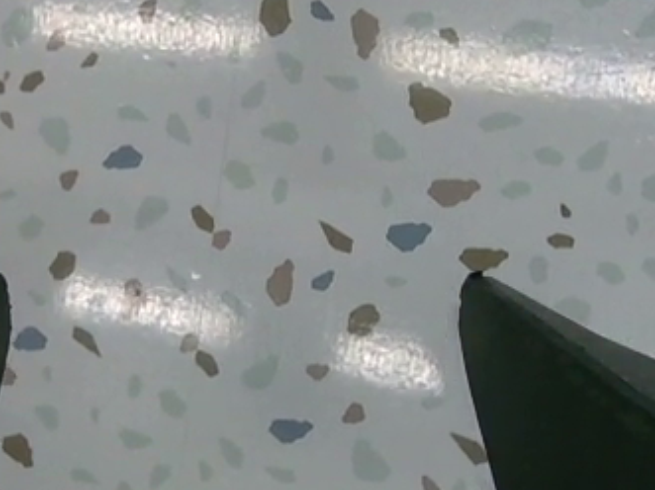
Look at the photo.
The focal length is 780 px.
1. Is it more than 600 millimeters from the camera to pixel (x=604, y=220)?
no
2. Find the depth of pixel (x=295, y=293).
350 millimeters
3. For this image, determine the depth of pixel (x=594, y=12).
319 millimeters
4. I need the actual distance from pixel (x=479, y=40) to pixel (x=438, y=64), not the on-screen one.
19 millimeters
